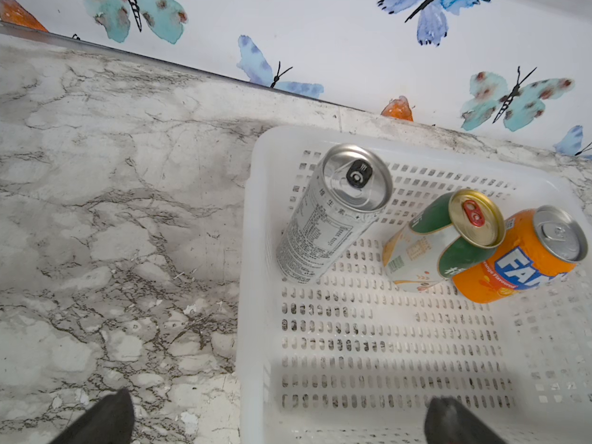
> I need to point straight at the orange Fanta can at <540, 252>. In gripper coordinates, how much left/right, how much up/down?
226 millimetres right, then 51 millimetres down.
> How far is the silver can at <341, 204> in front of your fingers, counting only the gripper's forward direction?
132 millimetres.
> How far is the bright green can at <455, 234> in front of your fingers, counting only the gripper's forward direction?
172 millimetres.
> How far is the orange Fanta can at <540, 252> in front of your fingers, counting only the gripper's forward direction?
175 millimetres.
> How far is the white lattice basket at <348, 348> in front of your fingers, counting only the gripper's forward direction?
172 millimetres.
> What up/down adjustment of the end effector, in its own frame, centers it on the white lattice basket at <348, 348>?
154 millimetres down.
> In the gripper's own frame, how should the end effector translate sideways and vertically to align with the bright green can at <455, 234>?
147 millimetres right, then 33 millimetres down.
